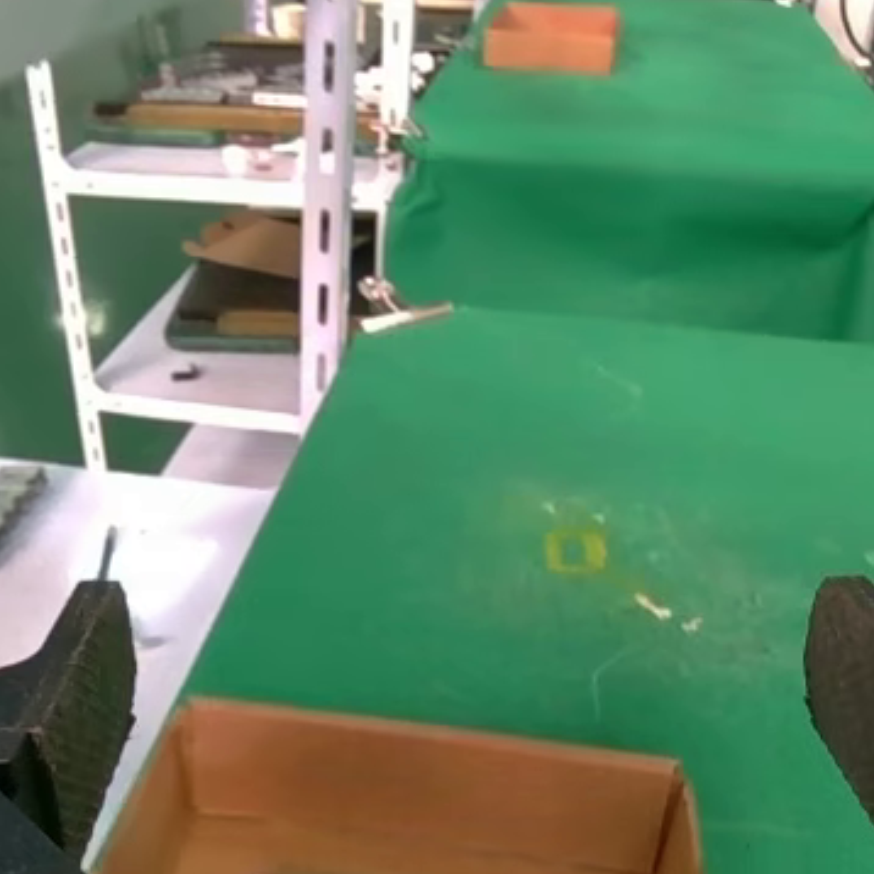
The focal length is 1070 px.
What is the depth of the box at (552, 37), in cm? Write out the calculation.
Physical size ~ 17.7 cm
Edges: (487, 34), (616, 40)
Apparent size = sqrt((616 - 487)**2 + (40 - 34)**2) = 129 px
Distance = focal length * physical size / apparent size = 1070 * 17.7 / 129 = 146.8 cm
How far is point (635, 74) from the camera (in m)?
1.462
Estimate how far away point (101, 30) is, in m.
0.309
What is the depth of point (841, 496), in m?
0.595
